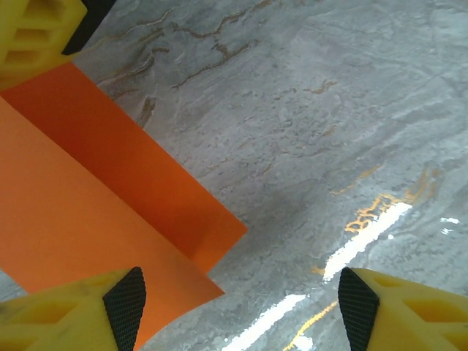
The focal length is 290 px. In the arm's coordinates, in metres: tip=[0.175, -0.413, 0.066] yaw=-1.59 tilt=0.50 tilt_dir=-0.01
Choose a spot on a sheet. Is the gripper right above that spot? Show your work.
Sheet: pixel (88, 205)
Going straight down, the gripper lands at: (242, 252)
Error right in the image ≈ -0.076 m
Error up in the image ≈ 0.023 m
Image right, in the arm's axes = (cos(yaw), sin(yaw)) = (cos(-1.59), sin(-1.59)) = (-0.019, -1.000)
Image up, in the arm's axes = (-sin(yaw), cos(yaw)) = (1.000, -0.019)
Move = error right × image right + error up × image up = -0.076 × (-0.019, -1.000) + 0.023 × (1.000, -0.019) = (0.024, 0.076) m
Goal = tip + move = (0.175, -0.413) + (0.024, 0.076) = (0.199, -0.337) m
Length of the move = √(0.024² + 0.076²) = 0.080 m
Lined up (within 0.02 m)? 0.080 ≥ 0.02, so no
